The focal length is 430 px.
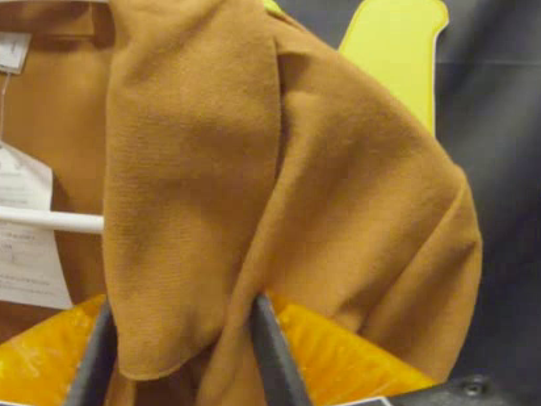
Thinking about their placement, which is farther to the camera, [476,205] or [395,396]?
[476,205]

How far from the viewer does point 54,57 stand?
5.41 inches

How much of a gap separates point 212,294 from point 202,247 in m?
0.02

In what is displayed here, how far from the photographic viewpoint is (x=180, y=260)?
0.12 meters

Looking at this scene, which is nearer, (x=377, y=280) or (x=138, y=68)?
(x=138, y=68)

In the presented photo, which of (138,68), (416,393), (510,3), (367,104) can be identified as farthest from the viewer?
(510,3)

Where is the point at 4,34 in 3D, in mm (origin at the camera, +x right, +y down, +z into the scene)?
(-104, -73, 130)

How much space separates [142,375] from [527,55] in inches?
24.24

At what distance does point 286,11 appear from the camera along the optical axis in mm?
501

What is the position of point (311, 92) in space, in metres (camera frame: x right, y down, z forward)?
(0.014, -0.038, 0.126)

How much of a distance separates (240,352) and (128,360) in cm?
3.8

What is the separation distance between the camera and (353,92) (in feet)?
0.42

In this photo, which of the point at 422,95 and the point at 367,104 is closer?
the point at 367,104

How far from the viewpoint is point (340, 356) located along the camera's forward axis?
0.10m

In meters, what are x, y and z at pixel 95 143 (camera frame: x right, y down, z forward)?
(-0.064, -0.024, 0.145)

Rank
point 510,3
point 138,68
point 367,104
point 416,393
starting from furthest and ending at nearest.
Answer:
1. point 510,3
2. point 367,104
3. point 138,68
4. point 416,393

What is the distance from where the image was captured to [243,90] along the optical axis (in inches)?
4.59

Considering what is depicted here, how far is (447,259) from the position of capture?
5.38 inches

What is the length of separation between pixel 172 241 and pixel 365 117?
0.237 ft

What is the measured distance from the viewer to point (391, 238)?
131 millimetres

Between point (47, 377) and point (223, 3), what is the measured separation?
0.425ft

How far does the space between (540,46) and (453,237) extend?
0.54 m

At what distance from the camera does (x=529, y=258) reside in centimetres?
58.5
